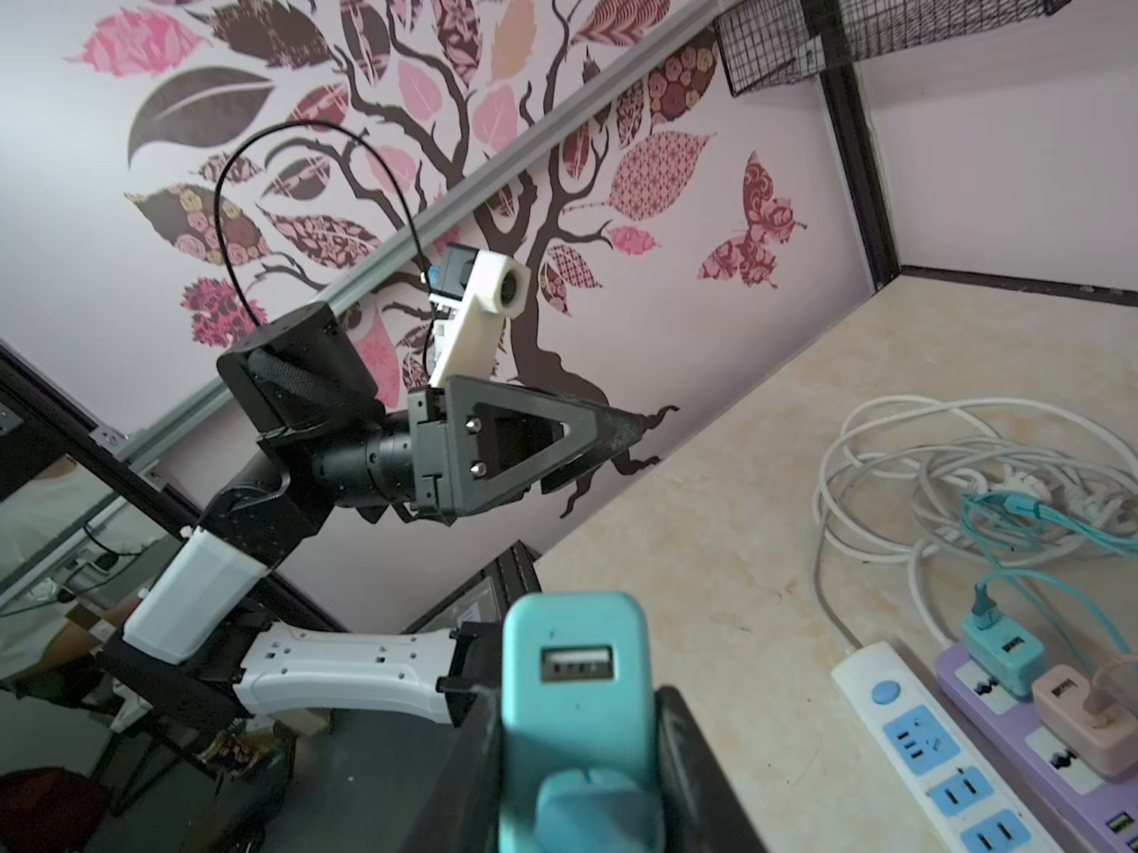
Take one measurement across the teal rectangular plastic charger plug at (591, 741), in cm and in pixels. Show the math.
Actual size ≈ 2.5 cm
Opposite edges: (504, 741), (654, 741)
Apparent size = 654 - 504 = 150 px
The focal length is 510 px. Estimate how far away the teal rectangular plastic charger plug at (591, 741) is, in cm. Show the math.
Distance = focal length * actual size / apparent size = 510 * 2.5 / 150 = 8.5 cm
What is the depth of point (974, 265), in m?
0.71
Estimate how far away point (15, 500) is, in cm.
67.2
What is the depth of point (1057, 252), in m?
0.60
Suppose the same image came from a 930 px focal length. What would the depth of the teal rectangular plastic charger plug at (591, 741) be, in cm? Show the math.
Distance = focal length * actual size / apparent size = 930 * 2.5 / 150 = 15.5 cm
